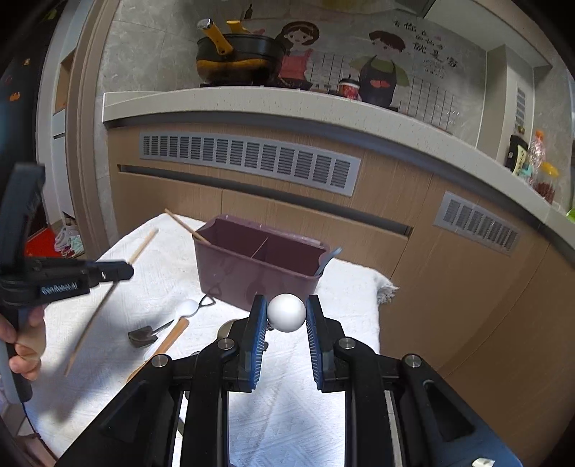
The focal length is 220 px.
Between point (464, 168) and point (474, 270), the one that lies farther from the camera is point (474, 270).
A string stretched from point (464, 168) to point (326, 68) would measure 764 mm.
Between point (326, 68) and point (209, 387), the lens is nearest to point (209, 387).
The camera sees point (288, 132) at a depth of 399 mm.
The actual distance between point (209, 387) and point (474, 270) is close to 617 mm.
